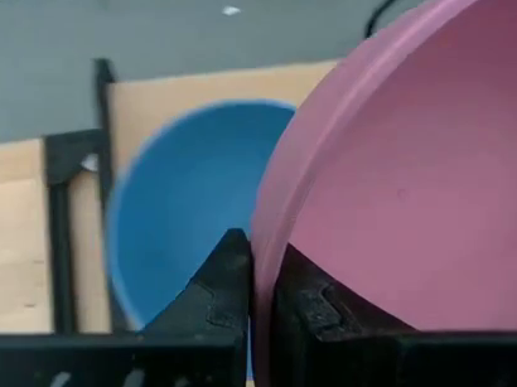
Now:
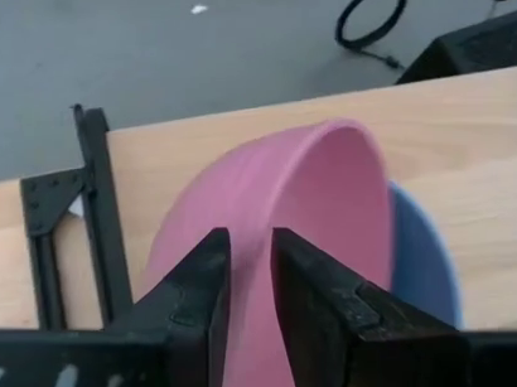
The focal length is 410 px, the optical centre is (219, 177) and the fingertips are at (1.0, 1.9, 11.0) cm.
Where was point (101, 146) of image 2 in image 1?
[104, 96]
